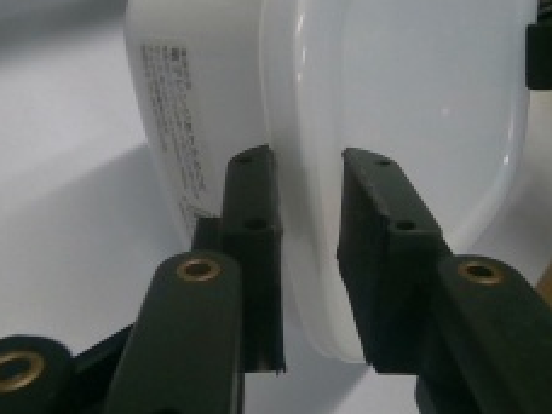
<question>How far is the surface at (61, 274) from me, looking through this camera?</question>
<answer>15.3 centimetres</answer>
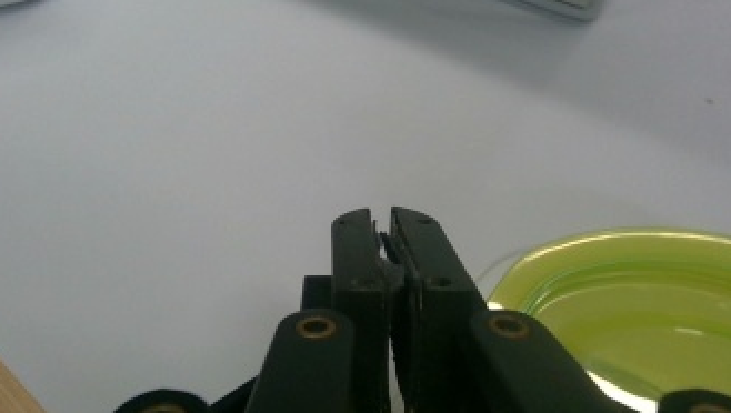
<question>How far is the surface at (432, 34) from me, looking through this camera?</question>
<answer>21.3 centimetres</answer>
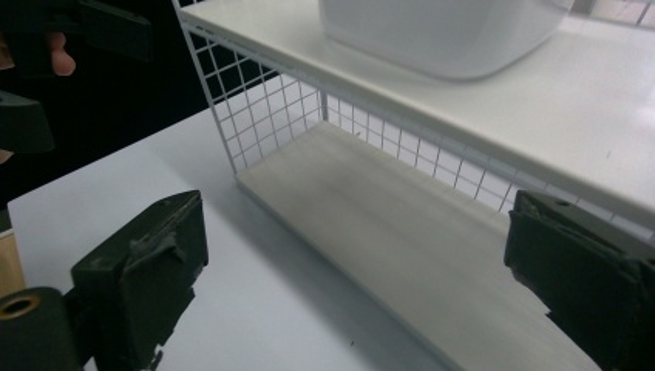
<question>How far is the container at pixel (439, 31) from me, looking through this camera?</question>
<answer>15.3 centimetres</answer>
